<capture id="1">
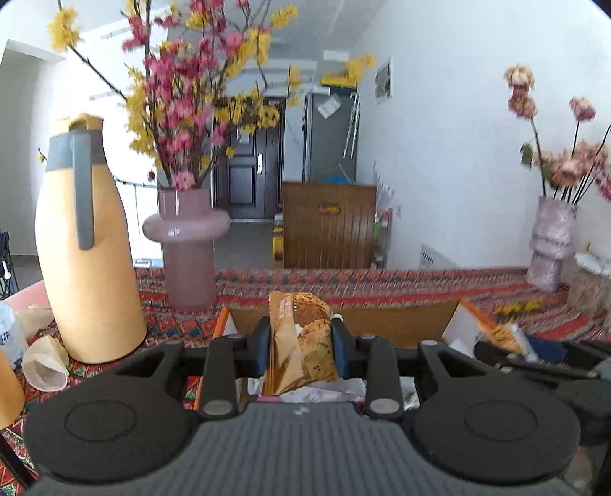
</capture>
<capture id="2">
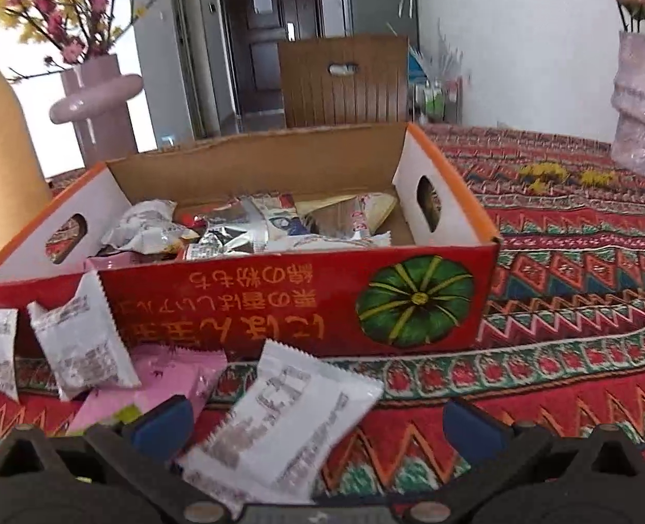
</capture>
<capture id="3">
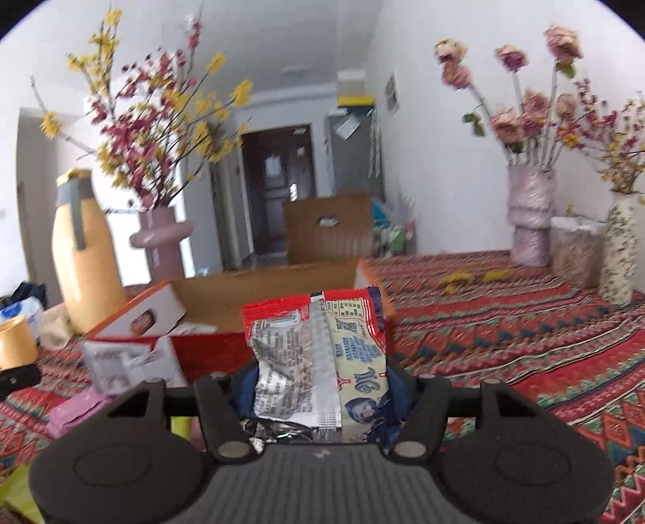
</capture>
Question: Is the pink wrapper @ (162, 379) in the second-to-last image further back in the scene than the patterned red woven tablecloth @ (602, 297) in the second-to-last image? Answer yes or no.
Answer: No.

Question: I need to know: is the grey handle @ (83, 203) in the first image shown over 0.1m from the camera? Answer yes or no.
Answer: Yes.

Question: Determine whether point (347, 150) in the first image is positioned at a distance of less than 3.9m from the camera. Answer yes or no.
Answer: Yes.

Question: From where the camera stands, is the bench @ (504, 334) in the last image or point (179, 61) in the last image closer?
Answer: bench @ (504, 334) in the last image

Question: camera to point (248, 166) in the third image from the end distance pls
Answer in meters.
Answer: 4.47

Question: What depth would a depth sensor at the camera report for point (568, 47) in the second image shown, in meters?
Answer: 0.79

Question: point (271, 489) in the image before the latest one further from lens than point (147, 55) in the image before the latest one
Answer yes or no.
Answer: No.

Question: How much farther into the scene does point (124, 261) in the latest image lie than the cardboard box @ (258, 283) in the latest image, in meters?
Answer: 2.11

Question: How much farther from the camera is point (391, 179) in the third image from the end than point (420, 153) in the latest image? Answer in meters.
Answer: 0.31

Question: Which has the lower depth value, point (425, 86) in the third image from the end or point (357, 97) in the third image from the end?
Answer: point (425, 86) in the third image from the end

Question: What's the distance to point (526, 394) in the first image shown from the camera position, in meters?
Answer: 0.05

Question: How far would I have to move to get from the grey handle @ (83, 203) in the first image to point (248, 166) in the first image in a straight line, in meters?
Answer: 4.53

